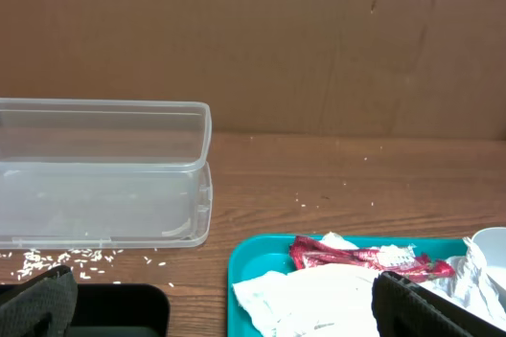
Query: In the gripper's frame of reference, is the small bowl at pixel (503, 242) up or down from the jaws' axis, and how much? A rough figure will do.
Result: 0.13 m down
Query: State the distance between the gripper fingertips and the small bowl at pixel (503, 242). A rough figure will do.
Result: 0.35 m
